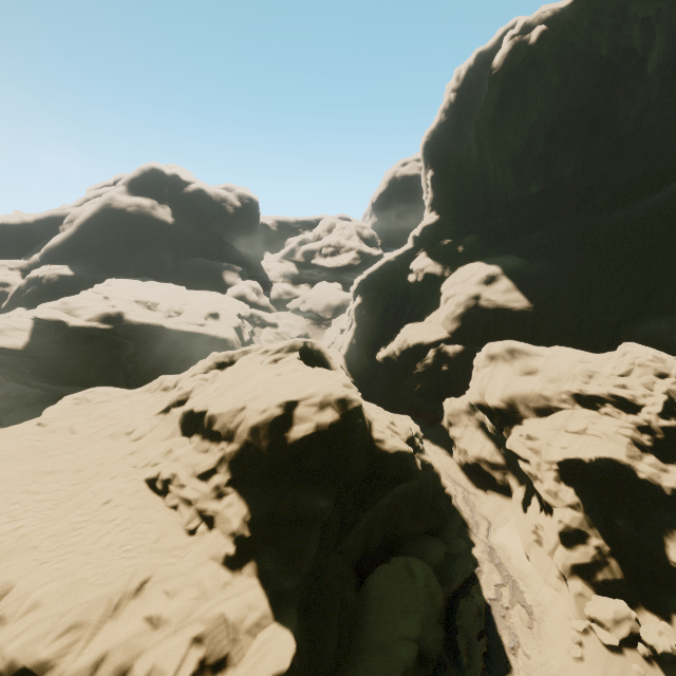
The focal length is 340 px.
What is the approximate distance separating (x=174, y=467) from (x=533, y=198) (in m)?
43.7

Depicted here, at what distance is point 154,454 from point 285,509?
730 cm

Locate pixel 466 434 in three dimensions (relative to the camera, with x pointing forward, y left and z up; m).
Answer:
(27.98, -10.63, -8.00)

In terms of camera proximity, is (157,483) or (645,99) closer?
(157,483)

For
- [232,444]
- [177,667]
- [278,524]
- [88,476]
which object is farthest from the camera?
[88,476]

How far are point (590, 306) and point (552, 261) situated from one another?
19.9ft

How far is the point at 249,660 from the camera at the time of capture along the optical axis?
29.4ft

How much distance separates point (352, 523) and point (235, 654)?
585cm

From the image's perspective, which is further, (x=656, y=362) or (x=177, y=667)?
(x=656, y=362)

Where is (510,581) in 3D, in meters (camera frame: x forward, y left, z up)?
(17.19, -8.78, -12.38)

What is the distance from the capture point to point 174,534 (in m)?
11.6

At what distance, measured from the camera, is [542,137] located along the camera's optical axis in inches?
1401

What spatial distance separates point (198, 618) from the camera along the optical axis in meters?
9.46

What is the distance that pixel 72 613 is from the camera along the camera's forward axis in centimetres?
898

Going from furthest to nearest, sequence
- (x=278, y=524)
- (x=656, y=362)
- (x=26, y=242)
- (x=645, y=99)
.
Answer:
(x=26, y=242) → (x=645, y=99) → (x=656, y=362) → (x=278, y=524)

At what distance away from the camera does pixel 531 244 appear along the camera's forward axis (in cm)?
3606

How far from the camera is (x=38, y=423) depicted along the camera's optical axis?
58.9ft

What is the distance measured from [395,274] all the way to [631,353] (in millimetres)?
28013

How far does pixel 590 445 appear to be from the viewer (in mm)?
17609

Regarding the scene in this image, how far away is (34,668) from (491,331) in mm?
34126

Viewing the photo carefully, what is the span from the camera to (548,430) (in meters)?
19.4

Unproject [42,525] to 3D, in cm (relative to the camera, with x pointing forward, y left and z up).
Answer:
(1188, 1038, -659)

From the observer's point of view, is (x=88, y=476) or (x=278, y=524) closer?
(x=278, y=524)
